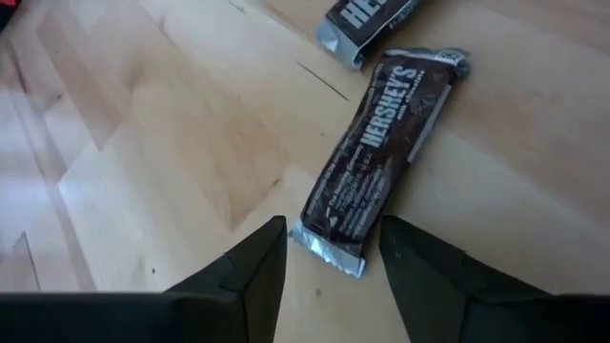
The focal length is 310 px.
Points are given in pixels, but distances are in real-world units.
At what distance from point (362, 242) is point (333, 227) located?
1.2cm

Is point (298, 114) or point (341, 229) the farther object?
point (298, 114)

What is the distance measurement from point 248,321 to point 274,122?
0.307ft

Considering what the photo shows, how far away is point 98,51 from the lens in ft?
0.744

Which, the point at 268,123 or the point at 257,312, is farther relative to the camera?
the point at 268,123

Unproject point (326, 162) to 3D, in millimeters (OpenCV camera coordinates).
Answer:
(7, -5, 123)

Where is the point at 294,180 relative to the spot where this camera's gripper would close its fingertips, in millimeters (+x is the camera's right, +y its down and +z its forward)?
(-16, -17, 18)

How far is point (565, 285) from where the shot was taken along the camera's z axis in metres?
0.082

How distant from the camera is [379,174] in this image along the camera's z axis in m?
0.101

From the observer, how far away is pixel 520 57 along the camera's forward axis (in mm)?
100

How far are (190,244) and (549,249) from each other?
0.137 m

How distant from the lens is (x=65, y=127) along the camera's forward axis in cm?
22.4

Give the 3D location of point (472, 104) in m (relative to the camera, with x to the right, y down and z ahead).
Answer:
(0.055, -0.024, 0.103)

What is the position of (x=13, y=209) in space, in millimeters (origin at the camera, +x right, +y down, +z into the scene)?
(-221, 26, 230)

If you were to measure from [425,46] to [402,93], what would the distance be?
2.7cm

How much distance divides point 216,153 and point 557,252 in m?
0.135

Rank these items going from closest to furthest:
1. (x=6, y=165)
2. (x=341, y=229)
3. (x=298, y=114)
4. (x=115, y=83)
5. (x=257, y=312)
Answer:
(x=257, y=312)
(x=341, y=229)
(x=298, y=114)
(x=115, y=83)
(x=6, y=165)

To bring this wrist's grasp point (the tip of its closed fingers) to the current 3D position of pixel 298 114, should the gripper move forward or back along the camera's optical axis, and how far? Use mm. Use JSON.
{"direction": "forward", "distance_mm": 24}

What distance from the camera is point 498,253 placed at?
0.297 feet

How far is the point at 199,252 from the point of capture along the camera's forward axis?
0.463 ft

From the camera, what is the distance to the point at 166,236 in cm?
15.3

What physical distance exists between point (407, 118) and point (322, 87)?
4.5 cm

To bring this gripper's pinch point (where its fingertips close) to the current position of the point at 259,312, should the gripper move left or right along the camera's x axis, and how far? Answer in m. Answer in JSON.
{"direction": "left", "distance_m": 0.021}

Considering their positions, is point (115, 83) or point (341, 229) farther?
point (115, 83)

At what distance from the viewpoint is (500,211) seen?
0.093 m

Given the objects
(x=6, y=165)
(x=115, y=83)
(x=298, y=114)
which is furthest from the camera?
(x=6, y=165)

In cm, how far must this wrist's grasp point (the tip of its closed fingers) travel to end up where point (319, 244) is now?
0.8
